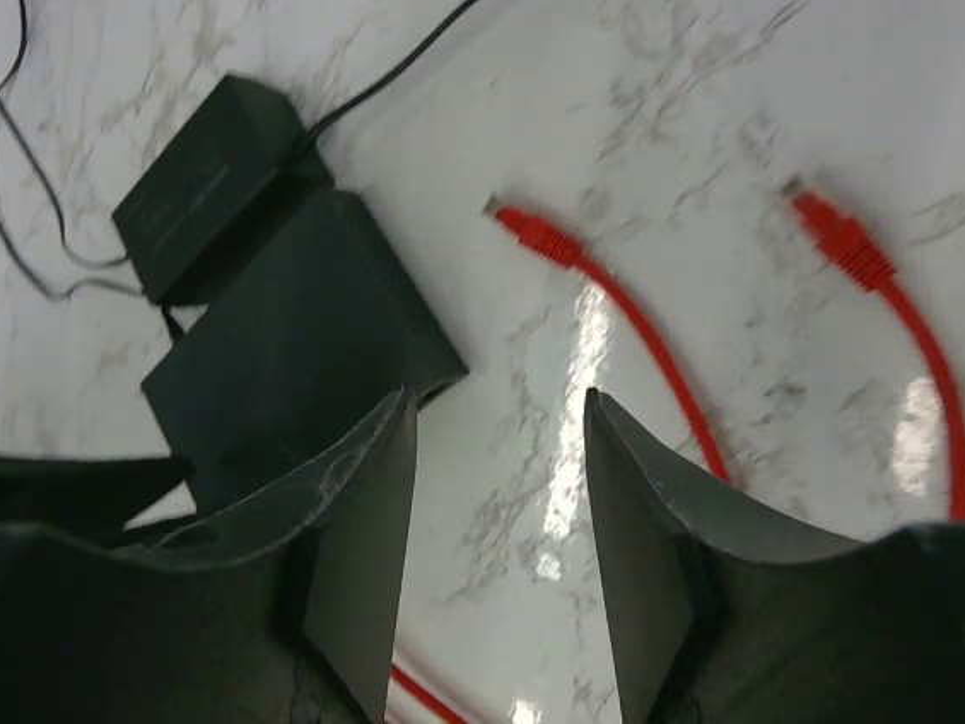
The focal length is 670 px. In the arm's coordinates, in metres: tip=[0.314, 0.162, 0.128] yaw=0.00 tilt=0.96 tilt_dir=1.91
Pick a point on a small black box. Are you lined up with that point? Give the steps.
Small black box: at (216, 193)
Spot straight below the gripper: (630, 376)
Offset right in the image ~ -0.177 m
Offset up in the image ~ 0.079 m
Image right, in the arm's axes = (cos(yaw), sin(yaw)) = (cos(0.00), sin(0.00)) = (1.000, 0.000)
Image up, in the arm's axes = (-sin(yaw), cos(yaw)) = (0.000, 1.000)
Move = offset right * image right + offset up * image up = -0.177 * (1.000, 0.000) + 0.079 * (0.000, 1.000) = (-0.177, 0.079) m
Target = tip + move = (0.314, 0.162) + (-0.177, 0.079) = (0.137, 0.241) m
Distance to move = sqrt((-0.177)**2 + 0.079**2) = 0.194 m
Lined up (within 0.02 m)? 0.194 >= 0.02, so no
